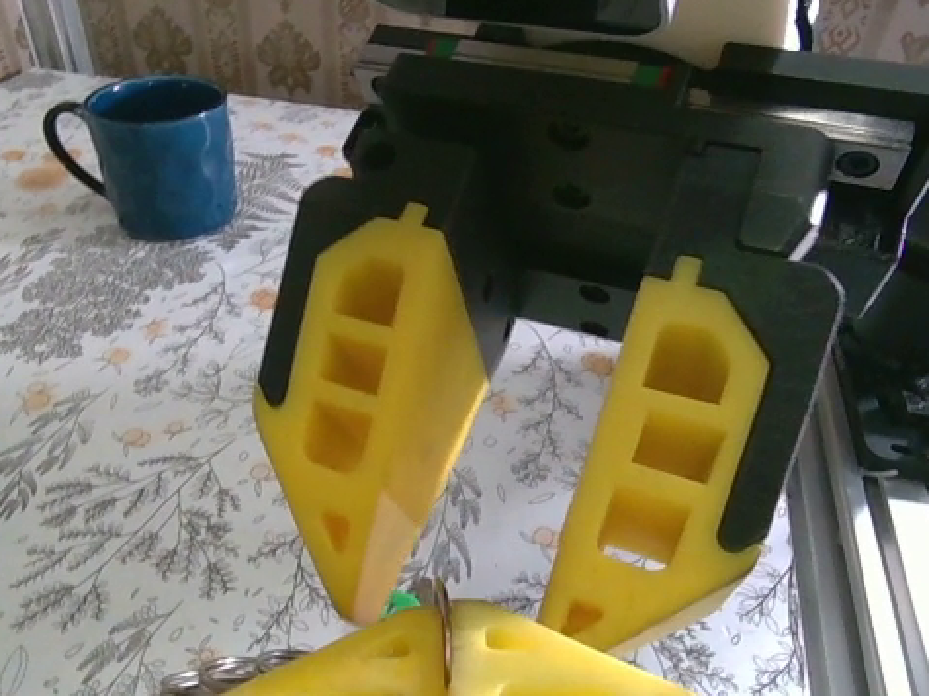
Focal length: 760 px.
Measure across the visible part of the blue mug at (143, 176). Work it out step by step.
Actual size ≈ 11.1 cm
Edge pixels: (131, 79), (151, 240)
Apparent size = √((151 − 131)² + (240 − 79)²) = 162 px
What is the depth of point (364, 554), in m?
0.117
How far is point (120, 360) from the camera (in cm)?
41.5
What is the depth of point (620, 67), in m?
0.125
